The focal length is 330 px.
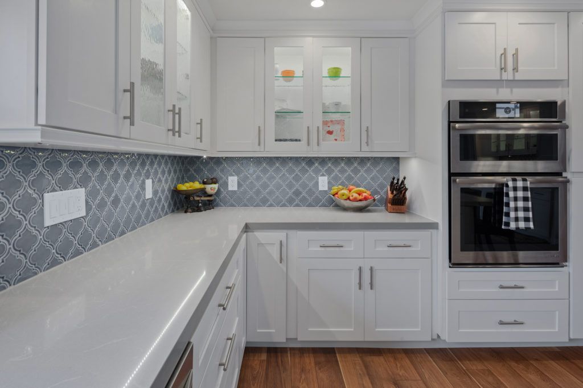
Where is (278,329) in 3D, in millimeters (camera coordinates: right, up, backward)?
(-87, -885, -2148)

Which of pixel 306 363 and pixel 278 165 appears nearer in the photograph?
pixel 306 363

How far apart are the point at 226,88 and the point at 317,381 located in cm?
204

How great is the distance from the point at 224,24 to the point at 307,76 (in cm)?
72

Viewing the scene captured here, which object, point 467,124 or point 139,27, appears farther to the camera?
point 467,124

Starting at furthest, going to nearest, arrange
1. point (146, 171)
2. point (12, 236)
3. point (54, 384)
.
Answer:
point (146, 171), point (12, 236), point (54, 384)

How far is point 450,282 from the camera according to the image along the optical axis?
2.09 m

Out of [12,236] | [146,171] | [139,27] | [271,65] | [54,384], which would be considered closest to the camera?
[54,384]

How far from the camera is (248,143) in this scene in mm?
2469

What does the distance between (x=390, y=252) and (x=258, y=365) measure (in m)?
1.08

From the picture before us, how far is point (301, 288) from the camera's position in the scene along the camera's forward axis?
2139 millimetres

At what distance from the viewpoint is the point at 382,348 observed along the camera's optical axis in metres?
2.22

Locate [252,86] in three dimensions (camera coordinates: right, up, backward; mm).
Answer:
(-289, 796, -2445)

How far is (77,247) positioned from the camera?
4.20ft

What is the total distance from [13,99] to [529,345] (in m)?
2.83

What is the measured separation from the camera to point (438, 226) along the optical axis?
212cm

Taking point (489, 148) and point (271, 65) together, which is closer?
point (489, 148)

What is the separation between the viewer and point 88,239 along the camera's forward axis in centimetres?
136

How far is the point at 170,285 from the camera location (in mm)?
958

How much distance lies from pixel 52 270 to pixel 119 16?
0.87 metres

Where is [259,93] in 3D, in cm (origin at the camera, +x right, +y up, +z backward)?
(-24, 74, -244)

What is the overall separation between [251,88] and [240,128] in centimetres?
31

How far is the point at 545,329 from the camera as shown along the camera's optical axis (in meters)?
2.12
